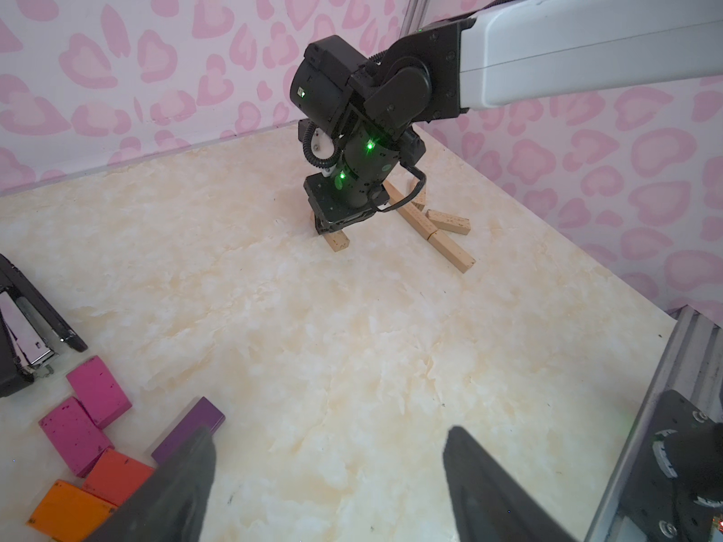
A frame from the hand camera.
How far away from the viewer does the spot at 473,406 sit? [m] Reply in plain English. The estimated depth of the spot at 473,406 from the camera is 0.376 m.
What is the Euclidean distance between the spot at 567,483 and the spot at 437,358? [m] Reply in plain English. From the spot at 567,483 to the spot at 437,358 it is 0.174 m.
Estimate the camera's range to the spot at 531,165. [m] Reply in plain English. The distance from the camera to the spot at 531,165 comes out to 0.675 m.
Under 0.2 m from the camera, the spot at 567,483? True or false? False
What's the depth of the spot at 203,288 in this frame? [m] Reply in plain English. Measured from the camera, the spot at 203,288 is 0.364 m away.
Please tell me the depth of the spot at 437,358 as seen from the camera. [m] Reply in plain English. The distance between the lens and the spot at 437,358 is 0.400 m.
